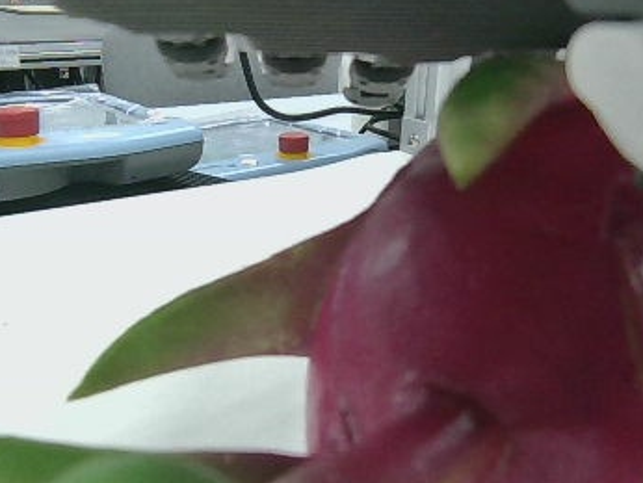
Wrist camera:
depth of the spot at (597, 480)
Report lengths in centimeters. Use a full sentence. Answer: From the viewpoint of this photo, the spot at (597, 480) is 9.4 centimetres away.
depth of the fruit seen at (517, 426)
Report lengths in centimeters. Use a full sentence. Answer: From the viewpoint of this photo, the fruit seen at (517, 426) is 9.6 centimetres away.
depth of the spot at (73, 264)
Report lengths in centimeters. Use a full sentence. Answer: From the viewpoint of this photo, the spot at (73, 264) is 36.5 centimetres away.
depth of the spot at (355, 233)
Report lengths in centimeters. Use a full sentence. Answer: From the viewpoint of this photo, the spot at (355, 233) is 12.3 centimetres away.
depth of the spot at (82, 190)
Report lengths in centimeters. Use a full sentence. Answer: From the viewpoint of this photo, the spot at (82, 190) is 52.3 centimetres away.
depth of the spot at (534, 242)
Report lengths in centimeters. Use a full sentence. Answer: From the viewpoint of this photo, the spot at (534, 242) is 10.1 centimetres away.
